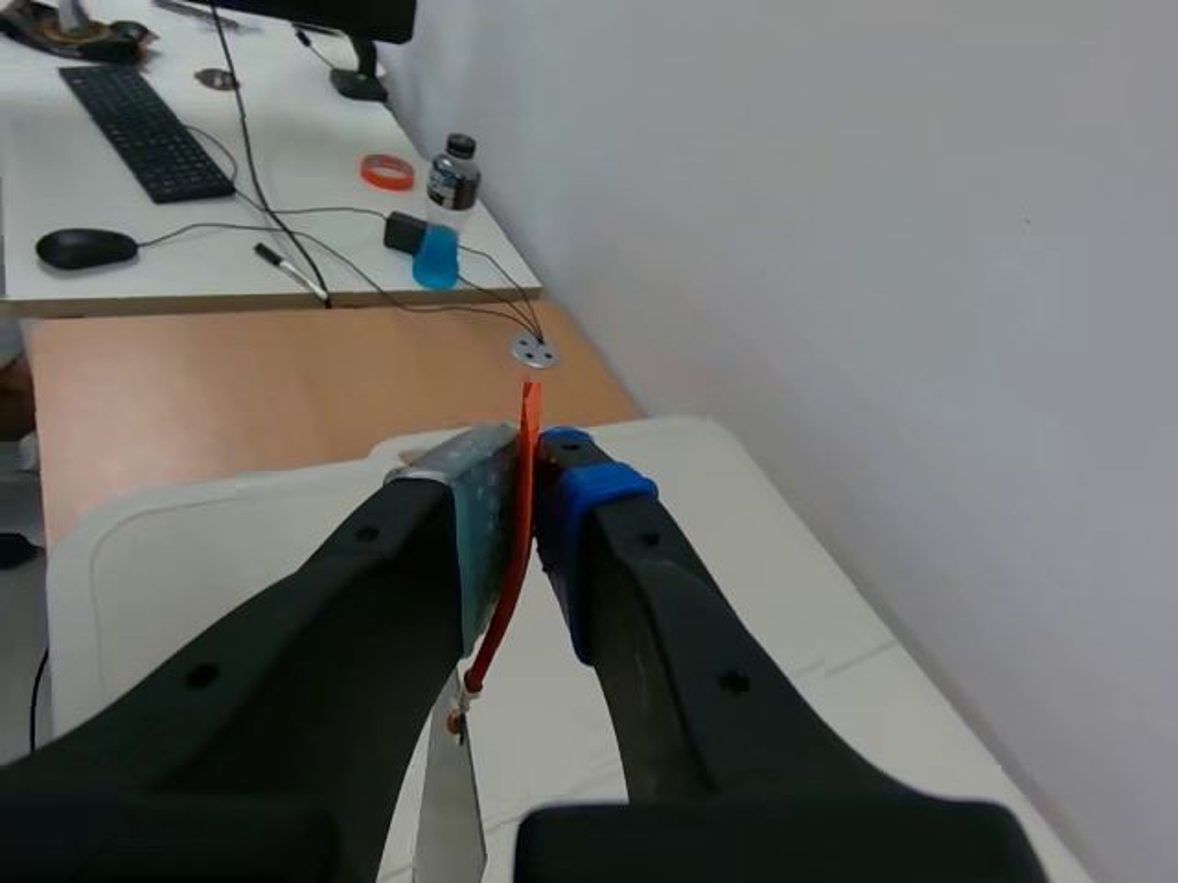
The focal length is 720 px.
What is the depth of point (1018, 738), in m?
0.638
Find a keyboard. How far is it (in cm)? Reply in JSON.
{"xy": [140, 127], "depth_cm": 107.4}
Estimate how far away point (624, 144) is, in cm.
94.4
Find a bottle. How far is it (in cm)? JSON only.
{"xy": [451, 188], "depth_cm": 95.0}
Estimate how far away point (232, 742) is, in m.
0.059
